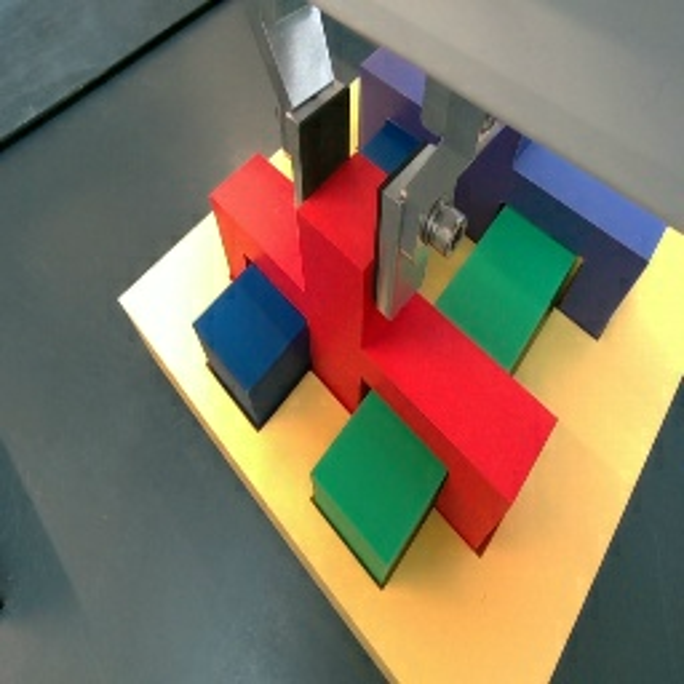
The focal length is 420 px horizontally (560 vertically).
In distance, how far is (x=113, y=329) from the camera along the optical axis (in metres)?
0.275

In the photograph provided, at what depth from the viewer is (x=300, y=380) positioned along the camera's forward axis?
0.197 meters

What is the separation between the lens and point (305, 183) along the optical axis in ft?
0.466

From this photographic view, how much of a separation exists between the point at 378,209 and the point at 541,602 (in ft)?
0.418

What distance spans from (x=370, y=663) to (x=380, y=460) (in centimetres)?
9.5

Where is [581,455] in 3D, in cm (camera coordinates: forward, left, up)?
(17.9, -10.7, -3.7)

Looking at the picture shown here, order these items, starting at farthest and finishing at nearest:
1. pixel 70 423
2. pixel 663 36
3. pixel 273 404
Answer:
1. pixel 70 423
2. pixel 273 404
3. pixel 663 36

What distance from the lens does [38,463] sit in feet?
0.791

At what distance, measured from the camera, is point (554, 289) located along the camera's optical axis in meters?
0.180

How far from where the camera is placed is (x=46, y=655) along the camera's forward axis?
8.00 inches

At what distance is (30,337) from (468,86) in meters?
0.304

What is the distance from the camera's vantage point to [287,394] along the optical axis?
19.2 cm

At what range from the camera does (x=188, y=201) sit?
1.044 feet

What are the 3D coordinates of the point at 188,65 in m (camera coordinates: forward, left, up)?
(0.388, 0.137, 0.194)

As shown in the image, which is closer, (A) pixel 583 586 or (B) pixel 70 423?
(A) pixel 583 586

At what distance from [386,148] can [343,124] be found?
8.3 centimetres

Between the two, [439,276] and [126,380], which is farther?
[126,380]

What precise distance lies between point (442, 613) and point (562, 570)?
0.049 metres

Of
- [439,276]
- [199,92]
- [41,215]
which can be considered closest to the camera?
[439,276]

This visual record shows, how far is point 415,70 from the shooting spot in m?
0.222

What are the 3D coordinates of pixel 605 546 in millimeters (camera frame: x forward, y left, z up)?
(164, -108, -61)

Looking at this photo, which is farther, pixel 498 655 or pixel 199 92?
pixel 199 92

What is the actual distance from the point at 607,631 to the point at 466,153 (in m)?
0.197
